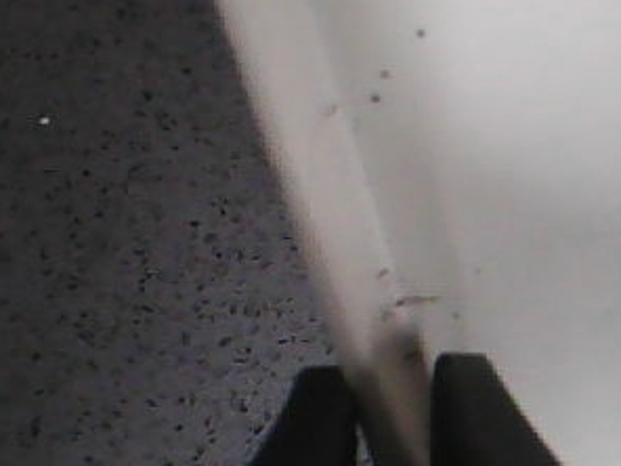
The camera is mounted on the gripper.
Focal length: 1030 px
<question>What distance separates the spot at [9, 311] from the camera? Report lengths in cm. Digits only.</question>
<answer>24.5</answer>
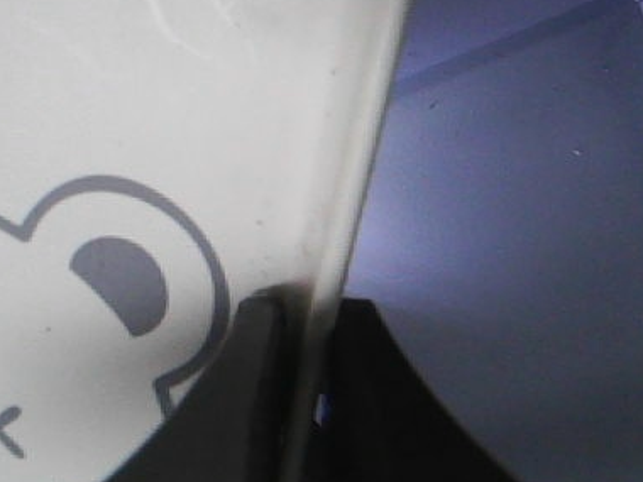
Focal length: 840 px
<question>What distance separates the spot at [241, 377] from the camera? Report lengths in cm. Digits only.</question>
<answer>9.2</answer>
